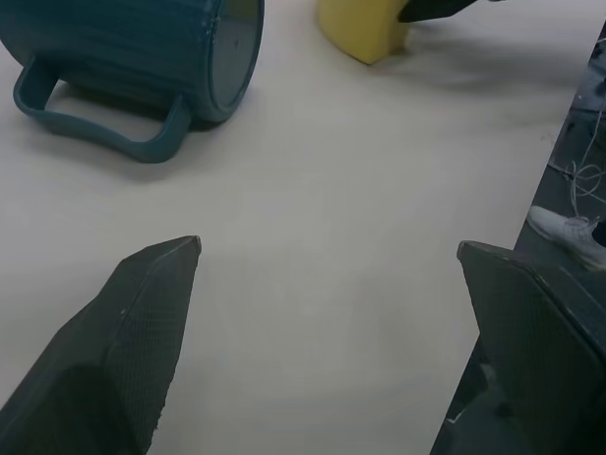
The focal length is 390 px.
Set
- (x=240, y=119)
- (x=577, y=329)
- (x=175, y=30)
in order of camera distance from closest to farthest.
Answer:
1. (x=577, y=329)
2. (x=175, y=30)
3. (x=240, y=119)

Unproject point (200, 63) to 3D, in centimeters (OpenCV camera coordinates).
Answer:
(-3.9, -6.2, 14.6)

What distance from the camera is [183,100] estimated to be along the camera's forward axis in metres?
0.16

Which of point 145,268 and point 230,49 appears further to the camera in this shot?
point 230,49

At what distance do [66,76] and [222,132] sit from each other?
69 mm

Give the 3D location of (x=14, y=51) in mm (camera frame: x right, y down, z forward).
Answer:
(-119, -72, 158)

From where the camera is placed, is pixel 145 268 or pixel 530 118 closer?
pixel 145 268

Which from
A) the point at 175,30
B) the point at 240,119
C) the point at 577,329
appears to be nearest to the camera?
the point at 577,329

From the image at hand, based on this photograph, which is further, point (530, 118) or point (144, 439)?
point (530, 118)

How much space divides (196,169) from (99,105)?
0.06 metres

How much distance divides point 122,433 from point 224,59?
0.14m

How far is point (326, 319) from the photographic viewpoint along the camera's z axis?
5.05 inches

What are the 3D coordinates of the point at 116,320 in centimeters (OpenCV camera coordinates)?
(-2.9, 1.5, 6.0)

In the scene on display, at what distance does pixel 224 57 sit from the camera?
15.8cm

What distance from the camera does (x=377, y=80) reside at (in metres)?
0.24

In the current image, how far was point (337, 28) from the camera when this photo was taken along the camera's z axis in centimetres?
24.7

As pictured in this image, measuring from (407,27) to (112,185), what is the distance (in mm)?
214

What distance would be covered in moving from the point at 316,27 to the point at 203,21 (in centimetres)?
15.4

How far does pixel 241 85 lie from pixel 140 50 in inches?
2.01

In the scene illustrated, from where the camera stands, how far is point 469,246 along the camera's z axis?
0.10m

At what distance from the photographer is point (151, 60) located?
14.8cm

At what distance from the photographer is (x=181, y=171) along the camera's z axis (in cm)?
16.6

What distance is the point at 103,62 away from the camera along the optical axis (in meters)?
0.15
